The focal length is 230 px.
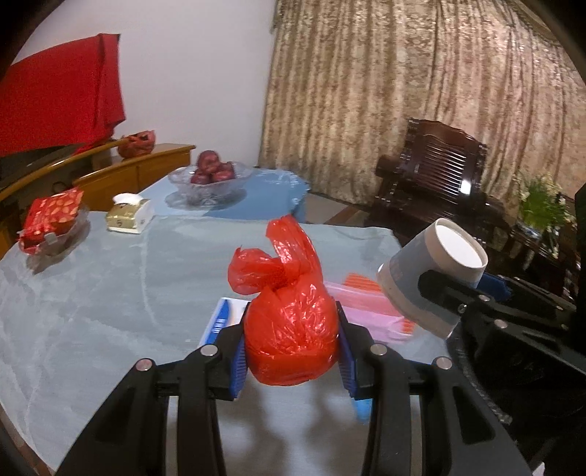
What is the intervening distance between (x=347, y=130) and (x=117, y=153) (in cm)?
191.9

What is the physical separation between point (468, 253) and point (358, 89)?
2.148 metres

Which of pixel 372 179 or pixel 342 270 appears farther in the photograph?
pixel 372 179

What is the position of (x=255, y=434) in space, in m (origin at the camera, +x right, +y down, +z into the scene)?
(-0.038, 0.186, 0.165)

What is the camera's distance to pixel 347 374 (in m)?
0.074

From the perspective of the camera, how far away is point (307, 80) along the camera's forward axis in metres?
1.768

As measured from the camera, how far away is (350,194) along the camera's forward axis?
6.948ft

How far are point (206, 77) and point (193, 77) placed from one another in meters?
0.129

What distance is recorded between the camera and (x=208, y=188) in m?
0.538

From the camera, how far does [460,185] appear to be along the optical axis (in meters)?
1.305

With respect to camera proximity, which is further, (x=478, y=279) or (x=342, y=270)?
(x=342, y=270)

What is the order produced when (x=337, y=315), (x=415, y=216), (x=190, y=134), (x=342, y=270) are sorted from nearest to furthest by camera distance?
(x=337, y=315) → (x=342, y=270) → (x=415, y=216) → (x=190, y=134)

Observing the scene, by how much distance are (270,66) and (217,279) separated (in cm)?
255.6

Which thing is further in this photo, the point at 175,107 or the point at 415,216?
the point at 175,107

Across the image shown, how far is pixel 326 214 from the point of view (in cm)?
185.4

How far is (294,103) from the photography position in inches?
76.78

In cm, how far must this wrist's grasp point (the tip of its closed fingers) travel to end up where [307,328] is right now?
4.4

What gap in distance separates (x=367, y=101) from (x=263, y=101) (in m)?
1.121

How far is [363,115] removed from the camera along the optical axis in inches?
67.46

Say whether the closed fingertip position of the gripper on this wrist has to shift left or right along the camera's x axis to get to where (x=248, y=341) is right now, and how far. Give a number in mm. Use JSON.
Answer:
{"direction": "left", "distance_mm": 18}

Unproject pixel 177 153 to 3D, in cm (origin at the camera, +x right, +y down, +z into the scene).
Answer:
(-71.6, -58.9, 115.8)

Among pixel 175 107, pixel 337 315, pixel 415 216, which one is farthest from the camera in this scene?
pixel 175 107

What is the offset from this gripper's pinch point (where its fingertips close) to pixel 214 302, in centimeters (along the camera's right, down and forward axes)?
(-11.7, 4.4, 18.3)

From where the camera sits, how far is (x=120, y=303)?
0.273m

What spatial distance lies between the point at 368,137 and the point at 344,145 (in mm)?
249

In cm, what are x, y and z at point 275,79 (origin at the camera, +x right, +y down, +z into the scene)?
(-19.3, -184.5, 191.9)

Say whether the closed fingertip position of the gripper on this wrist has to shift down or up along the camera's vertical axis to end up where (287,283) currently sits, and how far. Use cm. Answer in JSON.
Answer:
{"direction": "up", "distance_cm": 1.9}
